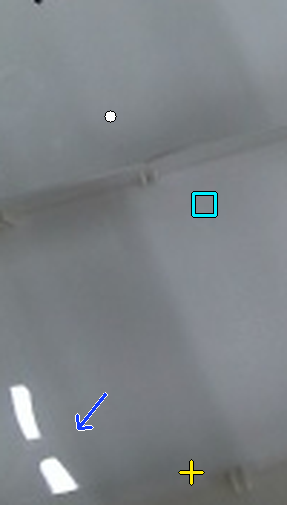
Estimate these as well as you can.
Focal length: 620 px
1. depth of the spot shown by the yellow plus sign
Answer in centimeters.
16cm
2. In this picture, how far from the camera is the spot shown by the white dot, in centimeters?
17cm
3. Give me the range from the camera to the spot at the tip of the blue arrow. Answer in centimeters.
16cm
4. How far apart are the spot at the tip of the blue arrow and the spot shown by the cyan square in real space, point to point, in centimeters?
7cm
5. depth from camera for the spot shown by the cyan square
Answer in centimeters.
17cm
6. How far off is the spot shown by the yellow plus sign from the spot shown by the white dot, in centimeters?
10cm
